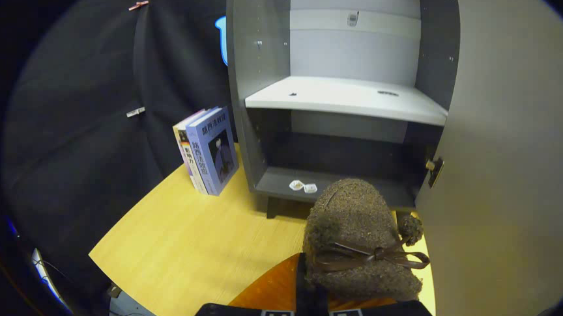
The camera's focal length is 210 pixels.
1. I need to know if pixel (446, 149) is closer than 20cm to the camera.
no
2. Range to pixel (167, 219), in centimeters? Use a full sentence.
Relative to the camera, pixel (167, 219) sits at a depth of 51.0cm.
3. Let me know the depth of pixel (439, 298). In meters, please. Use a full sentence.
The z-distance from the camera to pixel (439, 298) is 0.159m.
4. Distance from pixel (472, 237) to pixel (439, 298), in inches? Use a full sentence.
Measured point to point, pixel (439, 298) and pixel (472, 237) are 4.5in apart.
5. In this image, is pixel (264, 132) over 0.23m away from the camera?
yes
